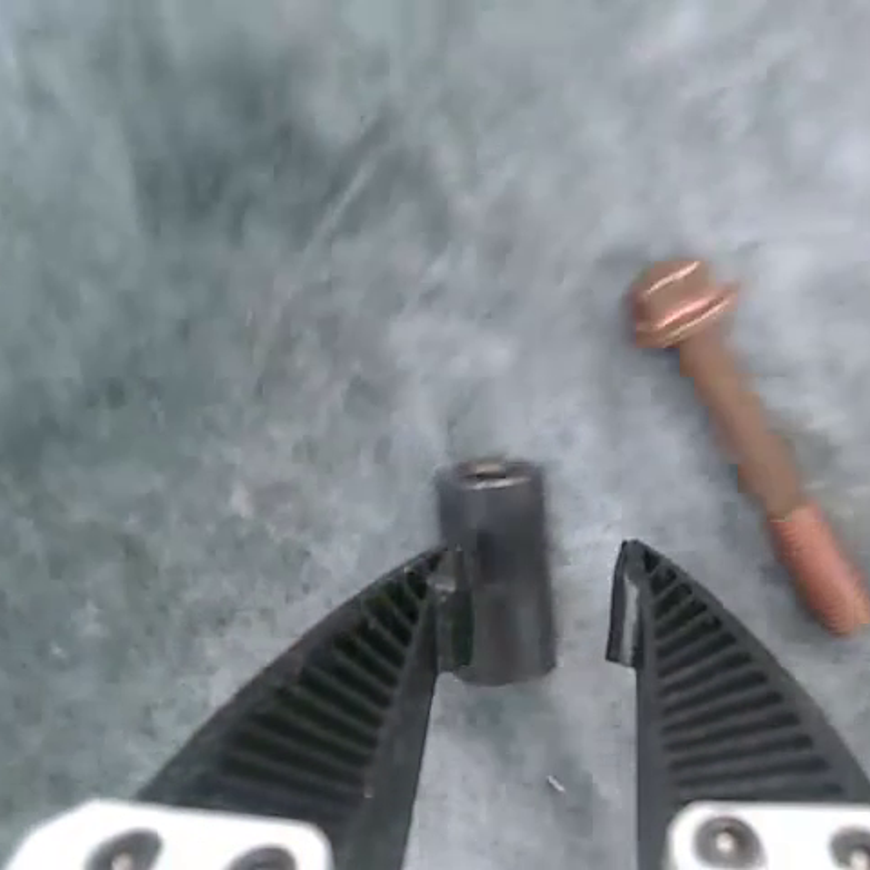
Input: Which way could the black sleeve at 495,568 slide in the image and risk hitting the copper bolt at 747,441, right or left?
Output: right
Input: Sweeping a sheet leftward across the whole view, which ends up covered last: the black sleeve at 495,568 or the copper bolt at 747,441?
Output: the black sleeve
